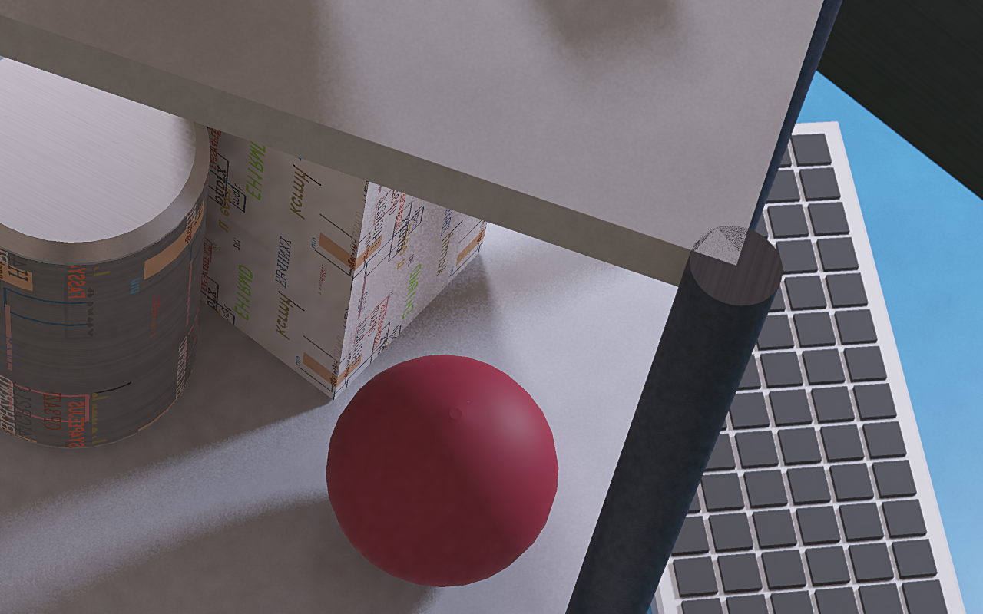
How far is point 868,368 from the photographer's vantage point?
3.957 feet

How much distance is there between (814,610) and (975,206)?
9.38 inches

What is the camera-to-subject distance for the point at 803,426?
1190 millimetres

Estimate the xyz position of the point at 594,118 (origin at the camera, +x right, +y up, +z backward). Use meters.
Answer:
(0.021, 0.038, -0.556)

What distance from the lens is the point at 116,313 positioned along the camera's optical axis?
0.76m

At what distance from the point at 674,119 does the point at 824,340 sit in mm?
663

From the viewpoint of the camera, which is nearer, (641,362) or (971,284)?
(641,362)

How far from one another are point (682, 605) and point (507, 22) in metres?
0.60

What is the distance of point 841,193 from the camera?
1258mm

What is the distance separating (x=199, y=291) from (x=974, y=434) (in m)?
0.51

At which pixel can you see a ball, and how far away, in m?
[441,470], 0.761 m

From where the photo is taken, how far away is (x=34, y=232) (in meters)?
0.73

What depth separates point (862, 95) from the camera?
150.3cm

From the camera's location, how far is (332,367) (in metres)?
0.83

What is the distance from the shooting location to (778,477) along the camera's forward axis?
1.17m

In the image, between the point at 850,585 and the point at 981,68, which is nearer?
the point at 850,585

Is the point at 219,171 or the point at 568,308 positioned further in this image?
the point at 568,308

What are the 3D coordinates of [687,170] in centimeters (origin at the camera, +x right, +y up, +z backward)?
(3.9, 2.7, -55.2)
